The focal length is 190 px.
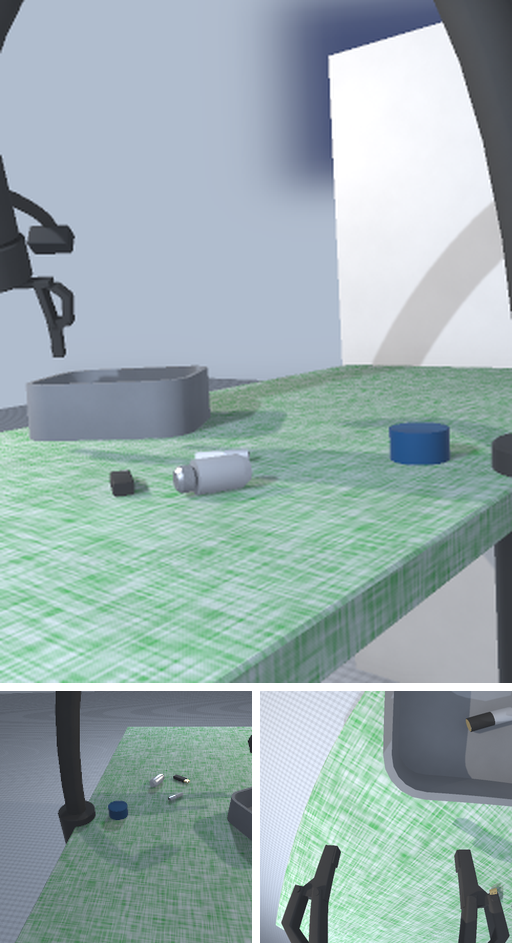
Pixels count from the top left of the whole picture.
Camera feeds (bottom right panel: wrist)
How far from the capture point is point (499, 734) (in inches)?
6.25

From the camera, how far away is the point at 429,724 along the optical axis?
168 mm

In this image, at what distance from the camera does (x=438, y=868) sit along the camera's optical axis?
0.824ft

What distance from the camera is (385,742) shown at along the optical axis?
0.433ft

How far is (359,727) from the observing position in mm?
183

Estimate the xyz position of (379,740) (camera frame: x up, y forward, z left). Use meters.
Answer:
(0.079, 0.186, 0.008)

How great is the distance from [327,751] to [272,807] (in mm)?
507

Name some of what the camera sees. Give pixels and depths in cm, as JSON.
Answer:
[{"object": "bin", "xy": [486, 756], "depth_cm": 17.2}, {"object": "battery", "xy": [490, 719], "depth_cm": 14.2}]

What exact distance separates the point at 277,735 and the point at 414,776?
92.3 cm

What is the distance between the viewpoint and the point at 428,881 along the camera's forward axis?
26.5 centimetres

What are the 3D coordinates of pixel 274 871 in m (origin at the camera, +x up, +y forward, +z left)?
(-0.416, 1.274, 0.874)

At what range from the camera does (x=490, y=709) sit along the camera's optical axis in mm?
149

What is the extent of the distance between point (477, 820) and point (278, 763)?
3.219 feet

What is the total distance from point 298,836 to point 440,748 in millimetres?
226

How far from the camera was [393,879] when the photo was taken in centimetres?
27.2
